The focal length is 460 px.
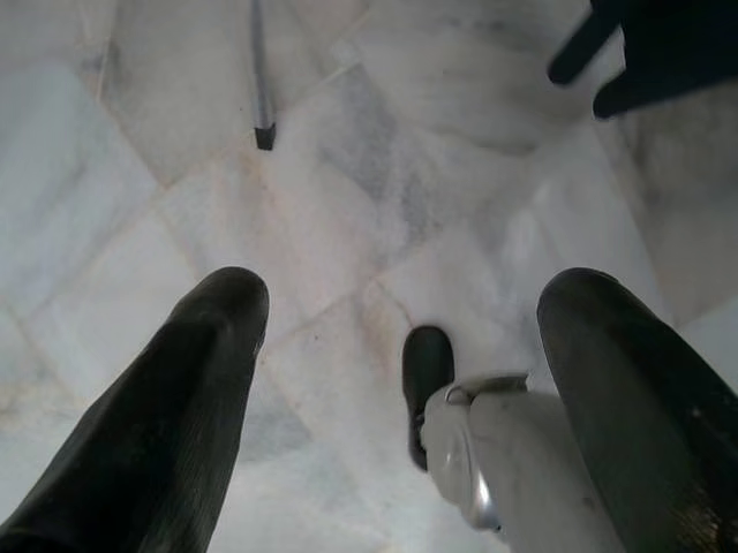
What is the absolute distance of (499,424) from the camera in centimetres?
24.8

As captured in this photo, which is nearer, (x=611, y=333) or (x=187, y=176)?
(x=611, y=333)

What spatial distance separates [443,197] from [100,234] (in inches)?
19.13

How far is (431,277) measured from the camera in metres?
0.634

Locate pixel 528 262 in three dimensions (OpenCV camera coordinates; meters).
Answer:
(0.216, -0.023, 0.631)

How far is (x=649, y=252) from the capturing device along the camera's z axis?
62.8 centimetres

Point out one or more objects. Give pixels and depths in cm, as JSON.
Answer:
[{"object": "marble floor", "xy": [347, 172], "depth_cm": 64.0}]

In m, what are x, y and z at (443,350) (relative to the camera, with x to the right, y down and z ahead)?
(0.096, 0.095, 0.610)

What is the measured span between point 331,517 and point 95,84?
0.696 meters

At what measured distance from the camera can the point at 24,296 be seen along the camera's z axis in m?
0.655

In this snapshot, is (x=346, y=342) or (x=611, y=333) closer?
(x=611, y=333)

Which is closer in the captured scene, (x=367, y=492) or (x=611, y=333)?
(x=611, y=333)

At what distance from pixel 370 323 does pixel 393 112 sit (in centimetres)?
29.3

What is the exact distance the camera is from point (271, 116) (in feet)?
2.043

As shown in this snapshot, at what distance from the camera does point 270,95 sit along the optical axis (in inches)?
25.28

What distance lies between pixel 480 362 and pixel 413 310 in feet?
0.377

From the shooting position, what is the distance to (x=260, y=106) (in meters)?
0.608

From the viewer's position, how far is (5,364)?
0.656 metres
